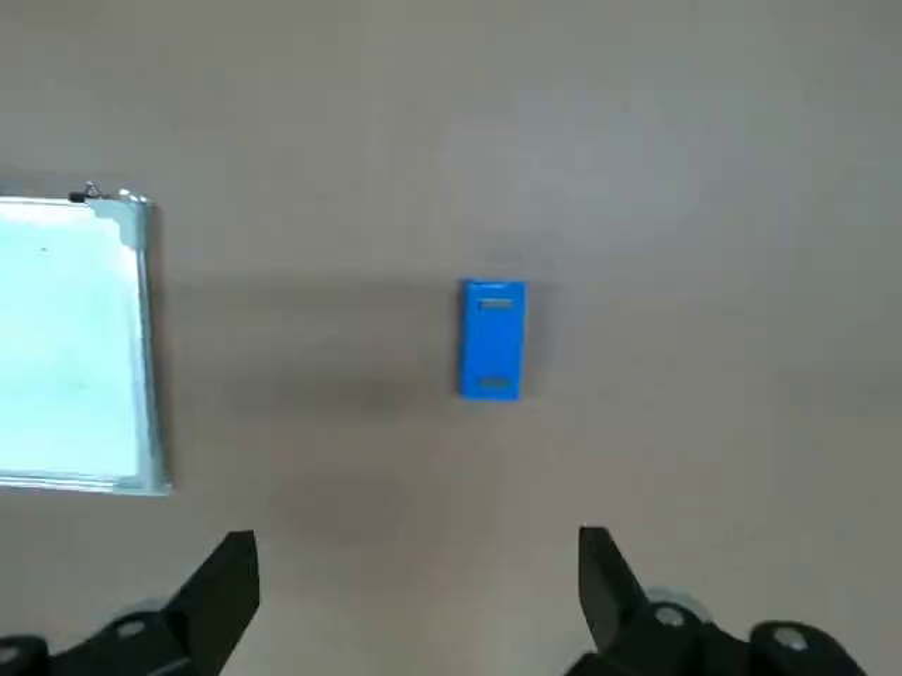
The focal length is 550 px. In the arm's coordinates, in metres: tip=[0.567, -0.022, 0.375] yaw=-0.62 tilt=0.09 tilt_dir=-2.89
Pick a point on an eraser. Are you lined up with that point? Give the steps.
Eraser: pixel (492, 340)
Where the gripper would land: (465, 334)
Error right in the picture ≈ 0.023 m
Error up in the picture ≈ -0.005 m
Picture right, in the arm's axes = (cos(yaw), sin(yaw)) = (cos(-0.62), sin(-0.62)) = (0.814, -0.581)
Picture up, in the arm's axes = (-sin(yaw), cos(yaw)) = (0.581, 0.814)
Move = error right × picture right + error up × picture up = 0.023 × (0.814, -0.581) + (-0.005) × (0.581, 0.814) = (0.016, -0.017) m
New position = tip + move = (0.567, -0.022) + (0.016, -0.017) = (0.583, -0.039) m
Length of the move = √(0.016² + (-0.017)²) = 0.023 m
Lined up (within 0.02 m)? 0.023 ≥ 0.02, so no
